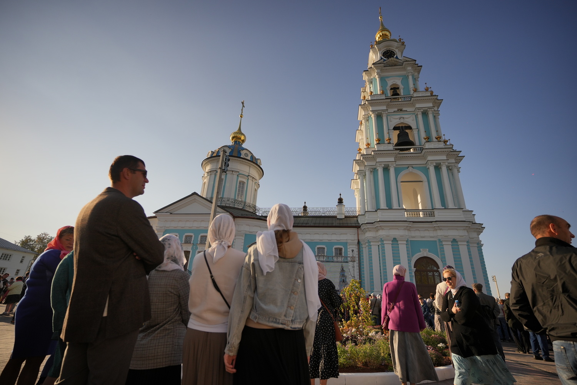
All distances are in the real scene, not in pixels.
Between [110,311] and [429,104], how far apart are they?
25291 millimetres

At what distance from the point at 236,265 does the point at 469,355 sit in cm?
362

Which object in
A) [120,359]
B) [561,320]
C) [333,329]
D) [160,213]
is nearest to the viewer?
[120,359]

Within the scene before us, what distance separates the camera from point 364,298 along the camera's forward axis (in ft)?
27.4

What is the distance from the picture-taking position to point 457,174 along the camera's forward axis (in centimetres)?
2016

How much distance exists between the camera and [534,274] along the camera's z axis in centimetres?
262

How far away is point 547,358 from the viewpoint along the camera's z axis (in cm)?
748

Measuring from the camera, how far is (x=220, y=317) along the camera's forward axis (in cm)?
261

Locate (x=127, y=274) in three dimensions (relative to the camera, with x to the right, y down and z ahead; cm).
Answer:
(-121, 61, 207)

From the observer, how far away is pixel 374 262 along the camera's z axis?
1847 centimetres

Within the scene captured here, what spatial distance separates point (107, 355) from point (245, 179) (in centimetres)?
2579

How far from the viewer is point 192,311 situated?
265cm

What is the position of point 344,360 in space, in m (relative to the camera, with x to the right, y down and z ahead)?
(1.14, 3.42, 5.63)

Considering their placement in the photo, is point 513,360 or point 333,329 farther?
point 513,360

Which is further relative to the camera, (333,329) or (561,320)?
(333,329)

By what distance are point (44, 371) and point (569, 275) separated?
631cm

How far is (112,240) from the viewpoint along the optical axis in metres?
2.03

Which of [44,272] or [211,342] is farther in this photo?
[44,272]

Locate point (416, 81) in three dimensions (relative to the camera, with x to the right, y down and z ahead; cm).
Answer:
(1127, -978, 2430)

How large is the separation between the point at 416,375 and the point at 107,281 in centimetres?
513

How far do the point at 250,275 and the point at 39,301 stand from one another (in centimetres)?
289

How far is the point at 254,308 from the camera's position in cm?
237

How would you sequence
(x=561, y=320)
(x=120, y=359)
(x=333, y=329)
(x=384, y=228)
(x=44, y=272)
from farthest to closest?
(x=384, y=228) → (x=333, y=329) → (x=44, y=272) → (x=561, y=320) → (x=120, y=359)
